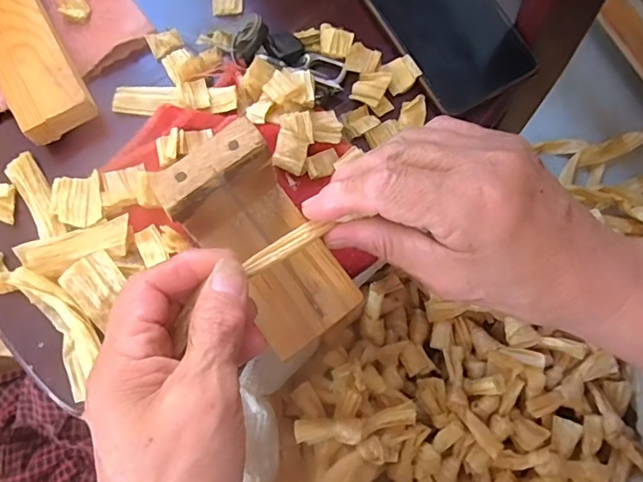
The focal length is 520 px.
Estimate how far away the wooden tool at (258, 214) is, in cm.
28.1
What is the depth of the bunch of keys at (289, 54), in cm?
34.4
